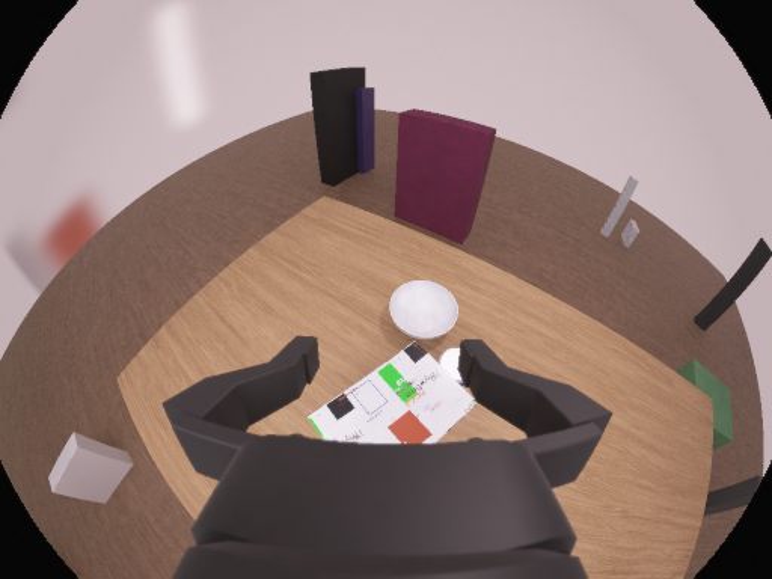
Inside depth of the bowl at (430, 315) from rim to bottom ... 6.0 cm
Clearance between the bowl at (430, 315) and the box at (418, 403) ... 11.2 cm
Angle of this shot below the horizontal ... 51 degrees
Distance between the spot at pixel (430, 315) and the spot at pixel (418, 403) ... 37.4 cm
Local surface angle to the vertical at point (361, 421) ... 90 degrees
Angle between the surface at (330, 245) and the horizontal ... 0 degrees
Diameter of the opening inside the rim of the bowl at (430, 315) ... 14.7 cm
